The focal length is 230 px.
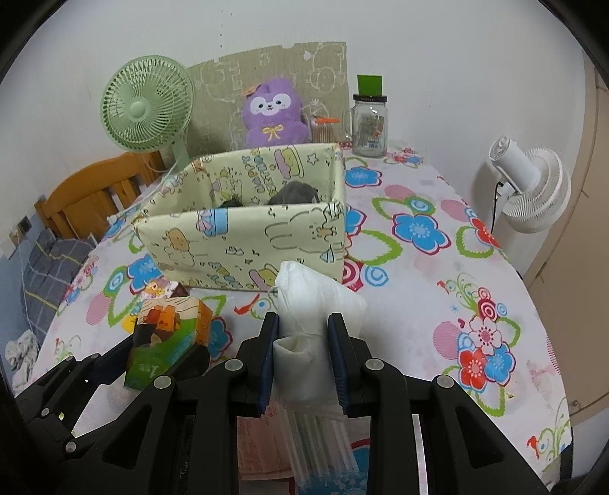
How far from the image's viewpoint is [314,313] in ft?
0.40

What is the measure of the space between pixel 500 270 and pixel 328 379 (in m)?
0.26

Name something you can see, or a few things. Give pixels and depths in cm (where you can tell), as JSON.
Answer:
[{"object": "white soft bag", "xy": [312, 305], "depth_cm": 12.3}, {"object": "white fan", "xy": [533, 190]}]

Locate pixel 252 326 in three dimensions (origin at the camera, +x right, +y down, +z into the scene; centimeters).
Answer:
(-4.5, 5.9, 20.4)

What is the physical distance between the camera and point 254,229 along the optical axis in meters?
0.17

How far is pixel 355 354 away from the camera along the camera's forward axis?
8.6cm

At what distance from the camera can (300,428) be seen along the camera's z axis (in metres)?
0.13

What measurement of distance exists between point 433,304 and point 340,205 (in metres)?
0.14

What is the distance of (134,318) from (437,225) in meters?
0.38

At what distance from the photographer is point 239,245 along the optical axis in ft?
0.59

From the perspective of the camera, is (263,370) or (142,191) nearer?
(263,370)

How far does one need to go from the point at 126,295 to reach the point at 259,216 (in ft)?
0.77

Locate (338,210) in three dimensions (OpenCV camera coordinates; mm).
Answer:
(24, -34, 153)

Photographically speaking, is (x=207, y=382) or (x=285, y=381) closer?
(x=207, y=382)

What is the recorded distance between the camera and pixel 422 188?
352mm

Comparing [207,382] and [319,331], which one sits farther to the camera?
[319,331]

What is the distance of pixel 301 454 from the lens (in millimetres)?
117

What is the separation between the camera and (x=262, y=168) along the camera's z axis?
28.2 centimetres
